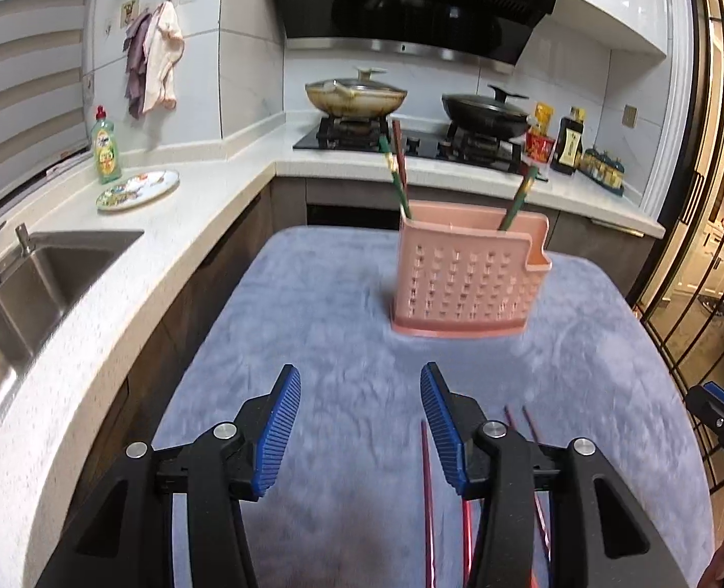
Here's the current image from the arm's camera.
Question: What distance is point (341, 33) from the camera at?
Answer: About 852 millimetres

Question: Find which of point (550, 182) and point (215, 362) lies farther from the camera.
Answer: Point (550, 182)

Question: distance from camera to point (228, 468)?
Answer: About 65 millimetres

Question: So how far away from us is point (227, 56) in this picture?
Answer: About 567 millimetres

